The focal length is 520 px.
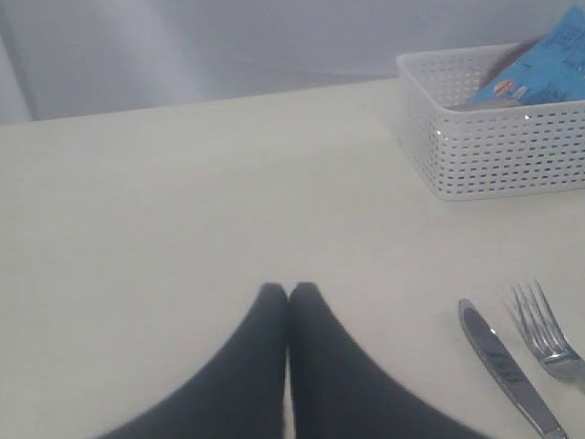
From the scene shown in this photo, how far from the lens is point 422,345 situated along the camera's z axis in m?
0.343

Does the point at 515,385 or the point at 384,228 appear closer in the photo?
the point at 515,385

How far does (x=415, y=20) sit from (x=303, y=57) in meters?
0.161

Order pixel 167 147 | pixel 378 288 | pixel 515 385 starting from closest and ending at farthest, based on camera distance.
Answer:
pixel 515 385, pixel 378 288, pixel 167 147

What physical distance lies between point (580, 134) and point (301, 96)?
0.341 m

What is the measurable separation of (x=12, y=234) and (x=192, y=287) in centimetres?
19.1

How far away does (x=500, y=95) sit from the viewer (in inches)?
19.28

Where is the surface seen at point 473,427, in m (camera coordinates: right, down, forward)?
(0.100, 0.114, 0.295)

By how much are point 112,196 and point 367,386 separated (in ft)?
1.547

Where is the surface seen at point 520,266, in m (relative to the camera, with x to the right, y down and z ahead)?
(0.172, 0.035, 0.396)

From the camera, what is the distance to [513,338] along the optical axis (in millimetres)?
341

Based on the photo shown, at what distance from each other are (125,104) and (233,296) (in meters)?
0.451

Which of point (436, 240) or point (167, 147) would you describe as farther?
point (167, 147)

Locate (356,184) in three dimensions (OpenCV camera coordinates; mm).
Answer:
(61, -33, 496)

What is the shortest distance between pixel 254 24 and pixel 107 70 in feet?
0.684

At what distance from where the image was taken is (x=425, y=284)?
15.18 inches

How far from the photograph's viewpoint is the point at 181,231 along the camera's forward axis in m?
0.454

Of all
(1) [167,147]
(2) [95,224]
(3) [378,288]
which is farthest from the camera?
(1) [167,147]

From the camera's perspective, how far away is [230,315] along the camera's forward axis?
1.221ft

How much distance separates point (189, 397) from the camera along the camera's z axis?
7.0 cm

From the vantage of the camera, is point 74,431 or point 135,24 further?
point 135,24

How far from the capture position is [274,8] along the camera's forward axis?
67.9 cm

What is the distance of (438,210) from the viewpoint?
457mm
